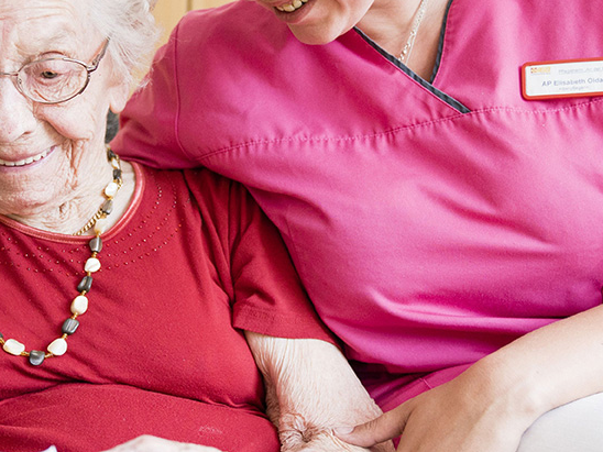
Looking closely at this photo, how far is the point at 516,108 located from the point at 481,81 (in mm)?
55

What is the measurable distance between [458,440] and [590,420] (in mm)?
130

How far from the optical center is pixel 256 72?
4.42 ft

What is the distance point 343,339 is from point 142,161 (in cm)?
36

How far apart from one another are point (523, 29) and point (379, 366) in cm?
46

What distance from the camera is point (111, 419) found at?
1087 mm

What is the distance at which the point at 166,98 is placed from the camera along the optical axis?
1383 mm

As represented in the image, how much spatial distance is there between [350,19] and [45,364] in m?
0.53

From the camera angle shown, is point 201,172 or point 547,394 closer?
point 547,394

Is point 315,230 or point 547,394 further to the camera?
point 315,230

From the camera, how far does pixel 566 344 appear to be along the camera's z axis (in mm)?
1100

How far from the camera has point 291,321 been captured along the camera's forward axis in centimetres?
122

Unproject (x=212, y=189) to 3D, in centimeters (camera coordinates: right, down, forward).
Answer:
(-11, -5, 133)

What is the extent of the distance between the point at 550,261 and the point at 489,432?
11.3 inches

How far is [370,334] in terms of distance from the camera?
4.18 ft

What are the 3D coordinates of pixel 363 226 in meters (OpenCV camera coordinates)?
(0.07, 0.00, 1.26)

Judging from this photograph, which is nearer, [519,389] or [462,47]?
[519,389]

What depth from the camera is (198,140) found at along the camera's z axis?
4.34 feet

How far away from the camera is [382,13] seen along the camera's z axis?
1.32 meters

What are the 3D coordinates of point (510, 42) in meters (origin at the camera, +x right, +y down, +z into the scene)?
(0.26, -0.23, 1.29)

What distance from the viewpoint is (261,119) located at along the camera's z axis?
1.31 metres
